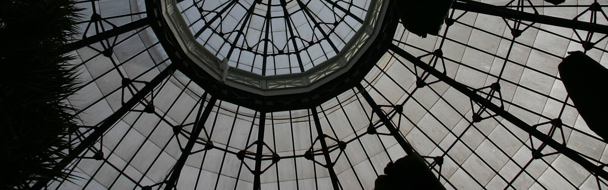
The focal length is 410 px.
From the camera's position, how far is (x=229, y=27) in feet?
66.3

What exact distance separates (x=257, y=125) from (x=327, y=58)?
16.3ft

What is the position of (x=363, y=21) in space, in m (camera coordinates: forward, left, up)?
(20.11, -2.90, 3.59)

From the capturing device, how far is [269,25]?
68.0 ft

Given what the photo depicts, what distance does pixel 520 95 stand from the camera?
18703 mm

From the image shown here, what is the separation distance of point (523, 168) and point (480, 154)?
6.52 feet

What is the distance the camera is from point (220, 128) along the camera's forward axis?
20438 millimetres

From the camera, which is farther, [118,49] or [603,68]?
[118,49]

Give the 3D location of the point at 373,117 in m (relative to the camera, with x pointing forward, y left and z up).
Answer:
(20.66, -3.50, -1.14)

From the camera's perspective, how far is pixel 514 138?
19.3m

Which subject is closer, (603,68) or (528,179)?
(603,68)

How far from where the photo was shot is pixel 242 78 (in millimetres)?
20547

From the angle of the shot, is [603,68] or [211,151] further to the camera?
[211,151]

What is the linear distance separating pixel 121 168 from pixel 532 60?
19.2 metres

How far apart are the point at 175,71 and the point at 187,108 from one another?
2.02 metres

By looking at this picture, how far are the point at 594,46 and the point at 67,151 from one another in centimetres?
2273

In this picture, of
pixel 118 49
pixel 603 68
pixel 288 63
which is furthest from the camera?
pixel 288 63

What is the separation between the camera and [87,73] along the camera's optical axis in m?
17.2

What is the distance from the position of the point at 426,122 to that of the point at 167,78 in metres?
12.5

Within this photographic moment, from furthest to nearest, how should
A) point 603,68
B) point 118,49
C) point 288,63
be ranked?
1. point 288,63
2. point 118,49
3. point 603,68

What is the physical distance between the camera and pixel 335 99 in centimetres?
2044

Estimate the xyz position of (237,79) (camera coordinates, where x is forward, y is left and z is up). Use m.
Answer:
(20.25, 3.28, 0.74)

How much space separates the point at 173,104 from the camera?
19484 mm
